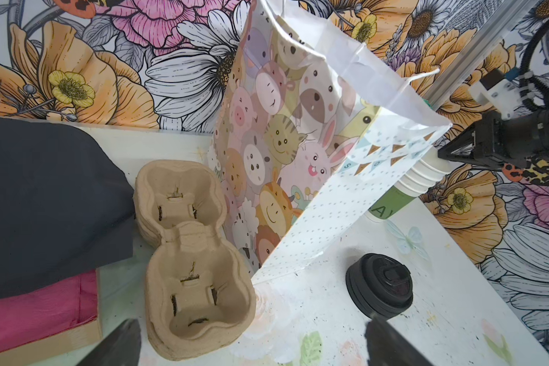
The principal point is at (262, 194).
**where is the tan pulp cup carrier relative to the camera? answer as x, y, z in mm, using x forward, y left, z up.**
(294, 64, -110)

